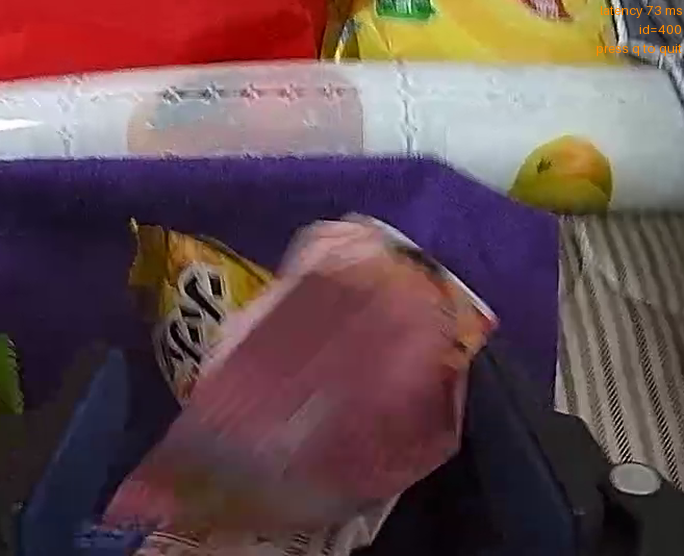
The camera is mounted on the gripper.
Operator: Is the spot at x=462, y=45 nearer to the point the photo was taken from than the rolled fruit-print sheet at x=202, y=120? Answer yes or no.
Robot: no
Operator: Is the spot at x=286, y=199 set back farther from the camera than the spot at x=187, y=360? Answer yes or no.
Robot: yes
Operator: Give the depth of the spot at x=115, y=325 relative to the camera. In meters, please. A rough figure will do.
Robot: 0.21 m or so.
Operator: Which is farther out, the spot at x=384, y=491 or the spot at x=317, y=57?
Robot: Probably the spot at x=317, y=57.
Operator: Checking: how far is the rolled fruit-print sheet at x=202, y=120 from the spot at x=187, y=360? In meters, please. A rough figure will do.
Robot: Somewhere around 0.09 m.
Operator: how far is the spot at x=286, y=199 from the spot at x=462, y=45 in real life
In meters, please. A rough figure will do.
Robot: roughly 0.11 m
